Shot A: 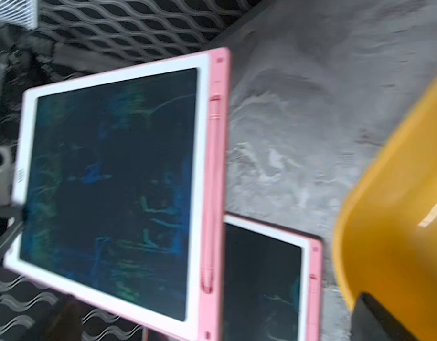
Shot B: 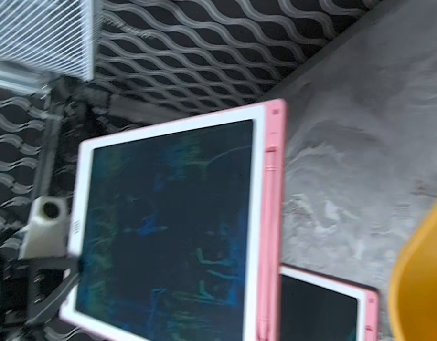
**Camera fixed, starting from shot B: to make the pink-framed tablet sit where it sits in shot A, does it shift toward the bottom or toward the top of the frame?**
Toward the top.

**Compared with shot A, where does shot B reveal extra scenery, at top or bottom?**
Top.

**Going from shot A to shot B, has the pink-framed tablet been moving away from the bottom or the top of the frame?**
The top.

